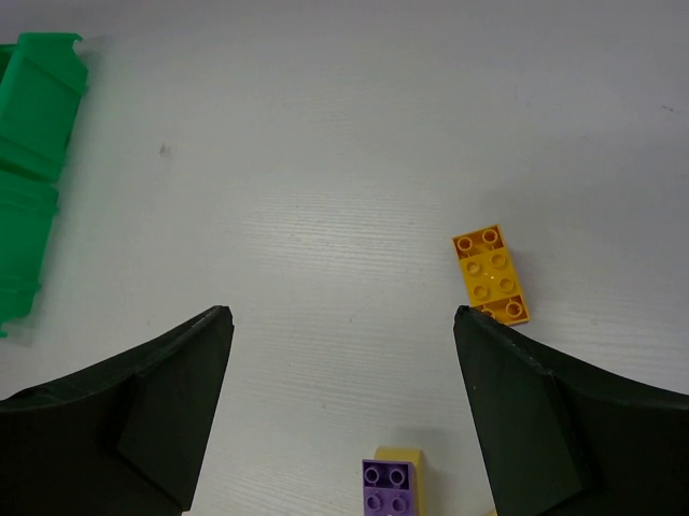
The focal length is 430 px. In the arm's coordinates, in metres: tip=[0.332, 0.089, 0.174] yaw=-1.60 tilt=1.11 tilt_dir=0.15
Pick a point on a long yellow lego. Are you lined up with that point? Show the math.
Long yellow lego: pixel (491, 282)
Where the gripper would land if it went straight down: (426, 334)
Error right in the picture ~ 0.048 m
Error up in the picture ~ 0.030 m
Picture right, in the arm's axes = (cos(yaw), sin(yaw)) = (cos(-1.60), sin(-1.60)) = (-0.029, -1.000)
Picture up, in the arm's axes = (-sin(yaw), cos(yaw)) = (1.000, -0.029)
Move = error right * picture right + error up * picture up = 0.048 * (-0.029, -1.000) + 0.030 * (1.000, -0.029) = (0.029, -0.049) m
New position = tip + move = (0.332, 0.089) + (0.029, -0.049) = (0.361, 0.040) m
Distance to move = sqrt(0.029**2 + (-0.049)**2) = 0.057 m
Lined up (within 0.02 m)? 0.057 >= 0.02, so no
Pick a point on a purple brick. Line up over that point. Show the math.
Purple brick: pixel (389, 481)
Where the gripper would land if it went straight down: (426, 334)
Error right in the picture ~ -0.021 m
Error up in the picture ~ -0.092 m
Picture right, in the arm's axes = (cos(yaw), sin(yaw)) = (cos(-1.60), sin(-1.60)) = (-0.029, -1.000)
Picture up, in the arm's axes = (-sin(yaw), cos(yaw)) = (1.000, -0.029)
Move = error right * picture right + error up * picture up = -0.021 * (-0.029, -1.000) + (-0.092) * (1.000, -0.029) = (-0.091, 0.024) m
New position = tip + move = (0.332, 0.089) + (-0.091, 0.024) = (0.241, 0.113) m
Distance to move = sqrt((-0.091)**2 + 0.024**2) = 0.094 m
Lined up already (within 0.02 m)? 0.094 >= 0.02, so no
